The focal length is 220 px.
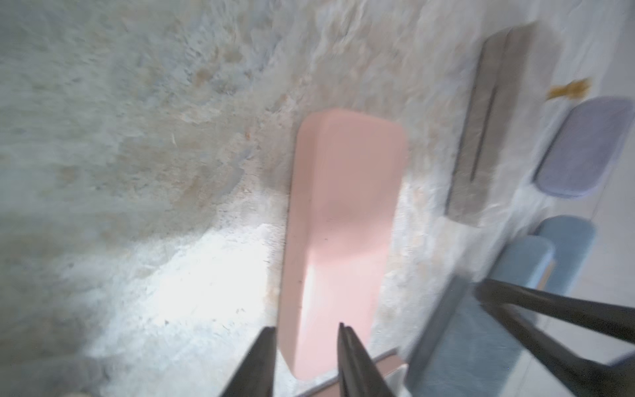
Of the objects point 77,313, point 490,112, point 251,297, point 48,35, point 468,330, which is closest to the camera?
point 48,35

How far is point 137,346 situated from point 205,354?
37mm

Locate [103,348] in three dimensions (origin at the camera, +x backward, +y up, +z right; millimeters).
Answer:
(-108, -64, -100)

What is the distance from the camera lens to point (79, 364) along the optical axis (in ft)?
0.34

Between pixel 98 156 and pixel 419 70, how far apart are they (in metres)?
0.20

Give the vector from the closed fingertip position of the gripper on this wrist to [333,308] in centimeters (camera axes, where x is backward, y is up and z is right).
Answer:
(-4.5, -0.9, 1.6)

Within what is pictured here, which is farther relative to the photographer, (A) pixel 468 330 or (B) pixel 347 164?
(A) pixel 468 330

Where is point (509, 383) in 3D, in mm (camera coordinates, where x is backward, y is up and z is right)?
(-236, -174, 216)

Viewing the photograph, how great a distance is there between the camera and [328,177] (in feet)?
0.38

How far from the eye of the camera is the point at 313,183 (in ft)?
0.37

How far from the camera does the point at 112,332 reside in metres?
0.11

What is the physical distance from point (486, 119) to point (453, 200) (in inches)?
2.87

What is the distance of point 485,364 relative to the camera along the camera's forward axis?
24.4cm

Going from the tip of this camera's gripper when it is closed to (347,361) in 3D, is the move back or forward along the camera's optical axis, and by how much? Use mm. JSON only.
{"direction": "back", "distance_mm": 19}

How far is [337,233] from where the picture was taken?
4.97 inches

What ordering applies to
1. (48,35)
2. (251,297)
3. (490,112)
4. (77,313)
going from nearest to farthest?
(48,35) < (77,313) < (251,297) < (490,112)

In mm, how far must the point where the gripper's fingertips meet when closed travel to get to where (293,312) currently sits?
42

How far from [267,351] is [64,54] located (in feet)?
0.40

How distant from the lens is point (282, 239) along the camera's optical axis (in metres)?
0.14

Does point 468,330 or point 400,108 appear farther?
point 468,330

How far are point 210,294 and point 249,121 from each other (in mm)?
93

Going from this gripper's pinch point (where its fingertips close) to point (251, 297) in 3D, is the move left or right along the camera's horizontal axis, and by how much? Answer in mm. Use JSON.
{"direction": "left", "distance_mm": 36}

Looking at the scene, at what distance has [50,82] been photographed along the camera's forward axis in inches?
3.06

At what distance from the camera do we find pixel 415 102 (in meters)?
0.17

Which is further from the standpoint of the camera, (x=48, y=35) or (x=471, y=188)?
(x=471, y=188)

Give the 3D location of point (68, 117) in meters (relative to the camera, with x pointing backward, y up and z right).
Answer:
(-0.082, 0.032, -0.089)

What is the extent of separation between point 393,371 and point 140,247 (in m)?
0.27
